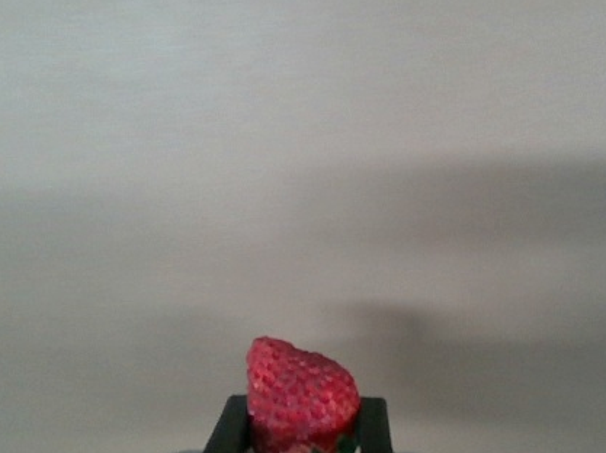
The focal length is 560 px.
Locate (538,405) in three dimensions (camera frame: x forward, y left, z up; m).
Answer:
(0.215, -0.093, -0.071)

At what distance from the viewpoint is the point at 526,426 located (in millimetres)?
218

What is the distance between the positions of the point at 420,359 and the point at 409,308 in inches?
0.86

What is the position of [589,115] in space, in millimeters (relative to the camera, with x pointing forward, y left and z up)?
(192, -102, 40)

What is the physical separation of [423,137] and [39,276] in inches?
6.63

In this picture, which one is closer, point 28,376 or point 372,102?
point 372,102

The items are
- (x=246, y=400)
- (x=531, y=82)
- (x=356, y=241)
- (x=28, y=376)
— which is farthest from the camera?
(x=28, y=376)

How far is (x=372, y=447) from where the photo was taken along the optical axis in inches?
5.05

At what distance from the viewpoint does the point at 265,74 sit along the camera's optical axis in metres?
0.21

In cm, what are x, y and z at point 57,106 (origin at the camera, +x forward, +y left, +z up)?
(22.8, 9.6, 4.7)

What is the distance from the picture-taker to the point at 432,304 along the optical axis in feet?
0.71

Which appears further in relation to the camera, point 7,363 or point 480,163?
point 7,363

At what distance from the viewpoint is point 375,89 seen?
204 mm

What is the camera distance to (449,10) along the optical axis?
0.637 feet

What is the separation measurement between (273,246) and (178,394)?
79 millimetres

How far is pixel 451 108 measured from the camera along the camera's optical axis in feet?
0.66

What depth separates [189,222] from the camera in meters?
0.23

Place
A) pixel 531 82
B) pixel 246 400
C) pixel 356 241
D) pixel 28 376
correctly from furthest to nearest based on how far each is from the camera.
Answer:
1. pixel 28 376
2. pixel 356 241
3. pixel 531 82
4. pixel 246 400

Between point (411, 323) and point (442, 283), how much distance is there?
2.0cm

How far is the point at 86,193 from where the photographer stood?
0.23 meters

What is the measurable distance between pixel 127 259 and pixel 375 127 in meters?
0.11

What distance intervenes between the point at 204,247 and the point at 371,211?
6.8cm

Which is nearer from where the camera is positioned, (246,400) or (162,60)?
(246,400)
